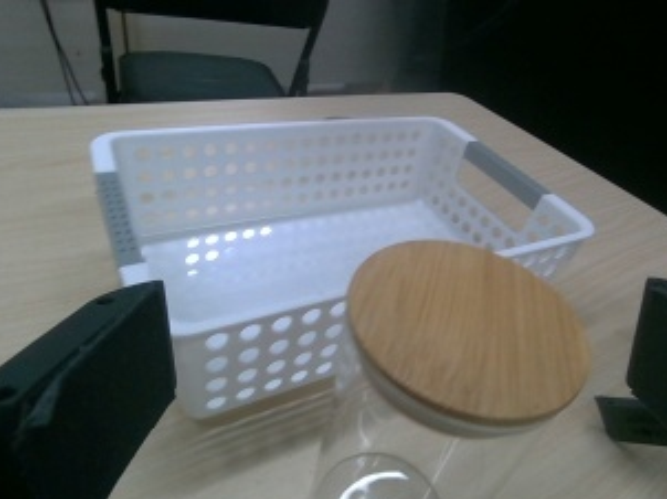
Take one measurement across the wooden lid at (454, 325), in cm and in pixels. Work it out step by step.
Physical size ≈ 6.5 cm
Endpoints: (354, 276), (580, 388)
Apparent size = √((580 − 354)² + (388 − 276)²) = 252 px
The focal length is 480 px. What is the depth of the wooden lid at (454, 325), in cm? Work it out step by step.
Depth = focal length × physical size / apparent size = 480 × 6.5 / 252 = 12.4 cm
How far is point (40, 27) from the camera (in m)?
1.261
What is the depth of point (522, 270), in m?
0.154
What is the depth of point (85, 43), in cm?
131.9
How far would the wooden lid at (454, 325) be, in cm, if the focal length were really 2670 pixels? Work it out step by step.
Depth = focal length × physical size / apparent size = 2670 × 6.5 / 252 = 68.9 cm
